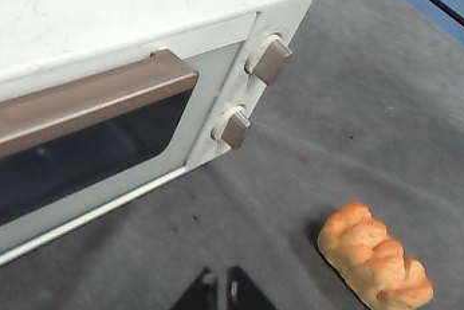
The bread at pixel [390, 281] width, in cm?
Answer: Approximately 5.8 cm.
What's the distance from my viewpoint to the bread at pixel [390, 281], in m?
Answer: Roughly 0.501 m from the viewpoint.
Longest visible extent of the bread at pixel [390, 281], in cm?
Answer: It comes to about 10.4 cm.
